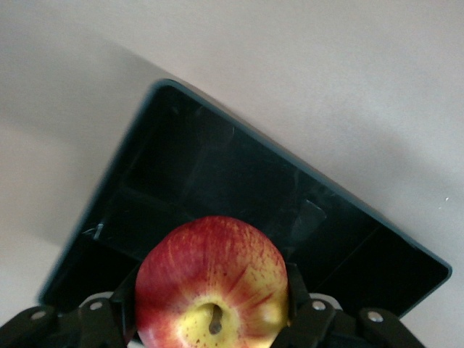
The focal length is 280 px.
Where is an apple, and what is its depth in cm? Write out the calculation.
Position in the image: (212, 284)
Opposite edges: (136, 282), (287, 282)
Span in the image = 287 - 136 = 151 px
True span ≈ 6.8 cm
Depth = focal length * true span / span in the image = 280 * 6.8 / 151 = 12.6 cm
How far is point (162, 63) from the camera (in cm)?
27.2
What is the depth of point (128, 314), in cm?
12.5
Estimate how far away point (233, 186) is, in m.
0.326
